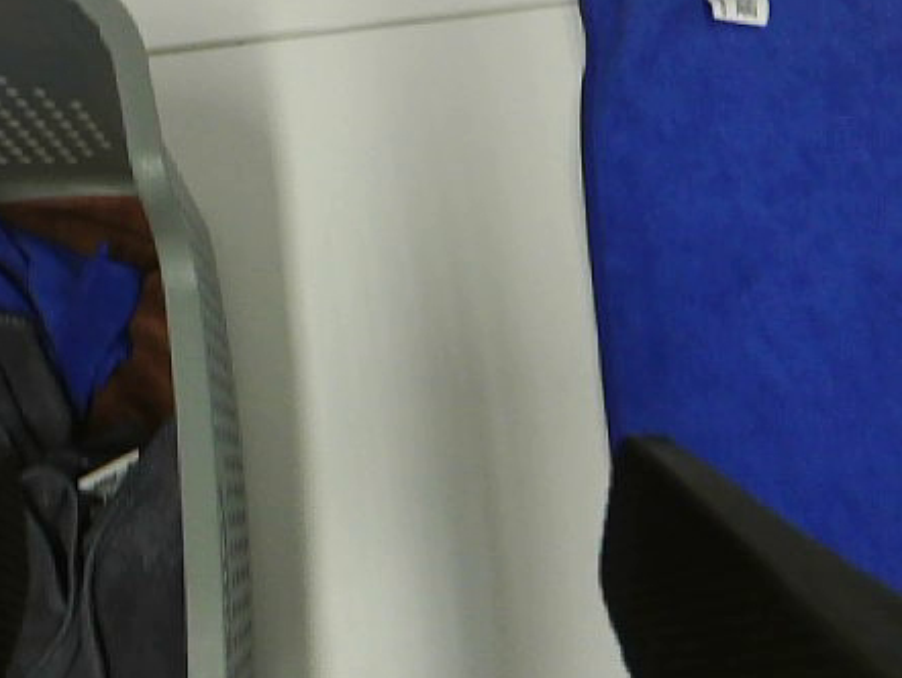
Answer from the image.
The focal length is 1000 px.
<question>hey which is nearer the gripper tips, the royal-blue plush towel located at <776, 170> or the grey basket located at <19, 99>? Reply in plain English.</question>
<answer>That's the grey basket.</answer>
